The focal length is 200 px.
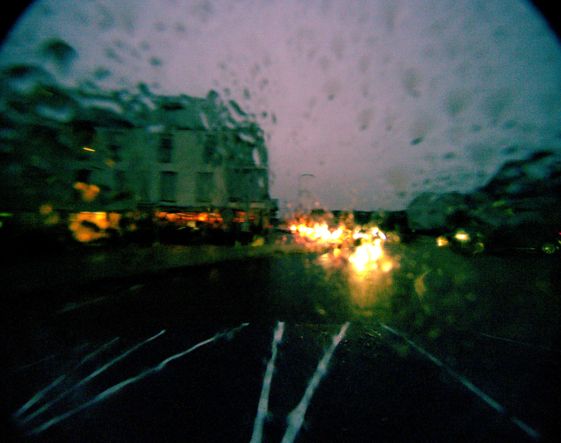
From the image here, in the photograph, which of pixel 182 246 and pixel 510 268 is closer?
pixel 510 268

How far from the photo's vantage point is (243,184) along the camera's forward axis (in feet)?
52.3

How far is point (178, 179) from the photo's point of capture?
1584 cm

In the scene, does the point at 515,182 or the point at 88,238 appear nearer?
the point at 88,238

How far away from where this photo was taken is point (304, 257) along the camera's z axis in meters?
9.92

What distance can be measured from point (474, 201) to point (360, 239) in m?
45.5

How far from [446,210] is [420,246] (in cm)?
3595

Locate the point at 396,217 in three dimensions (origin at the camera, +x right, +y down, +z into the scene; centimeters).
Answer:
(4100, -206, 7006)

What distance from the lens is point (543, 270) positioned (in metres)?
6.44

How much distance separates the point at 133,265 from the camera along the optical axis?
24.4 feet

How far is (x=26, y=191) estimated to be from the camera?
48.4ft

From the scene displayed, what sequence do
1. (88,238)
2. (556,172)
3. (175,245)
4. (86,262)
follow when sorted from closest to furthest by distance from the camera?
(86,262)
(88,238)
(175,245)
(556,172)

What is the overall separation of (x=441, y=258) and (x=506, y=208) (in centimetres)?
3665

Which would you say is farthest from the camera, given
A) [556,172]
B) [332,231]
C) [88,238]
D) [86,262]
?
[556,172]

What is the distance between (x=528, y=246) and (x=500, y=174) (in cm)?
3473

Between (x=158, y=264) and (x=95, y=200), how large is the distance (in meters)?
13.1

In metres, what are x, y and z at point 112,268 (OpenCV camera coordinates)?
(-6.07, 1.62, 7.07)

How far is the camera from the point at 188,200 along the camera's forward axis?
52.2 ft

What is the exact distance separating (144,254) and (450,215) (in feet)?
171

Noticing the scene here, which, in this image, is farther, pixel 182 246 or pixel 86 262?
pixel 182 246

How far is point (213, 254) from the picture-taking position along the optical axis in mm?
9610

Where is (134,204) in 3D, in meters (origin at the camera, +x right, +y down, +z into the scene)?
(-9.39, -1.22, 12.59)

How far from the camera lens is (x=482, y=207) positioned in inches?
1386
